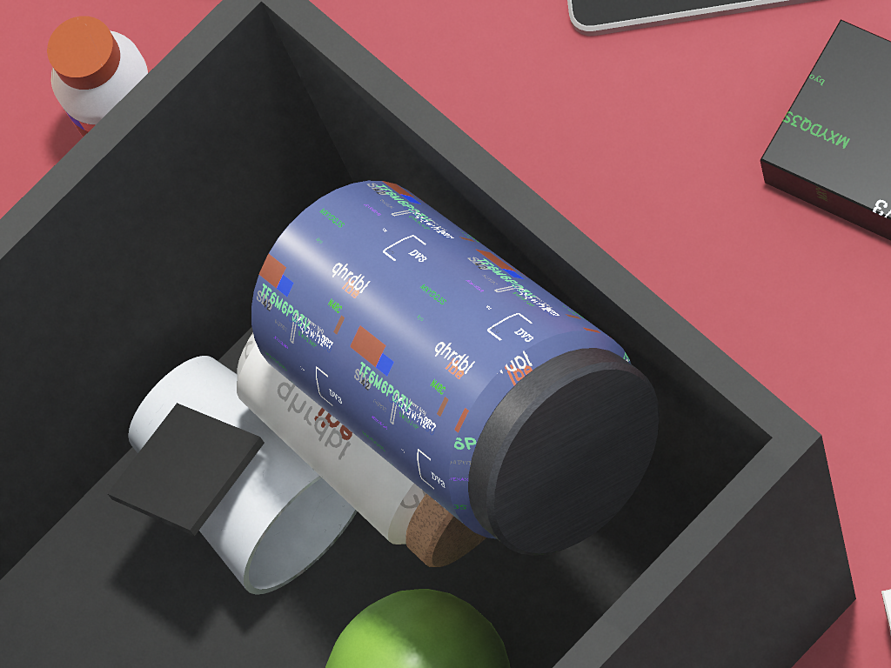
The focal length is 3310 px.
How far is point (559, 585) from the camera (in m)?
1.432
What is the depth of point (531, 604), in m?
1.431
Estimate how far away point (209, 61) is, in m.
1.310
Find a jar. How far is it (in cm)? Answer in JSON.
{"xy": [455, 367], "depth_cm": 120.2}
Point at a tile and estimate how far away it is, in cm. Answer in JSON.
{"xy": [185, 469], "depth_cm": 139.0}
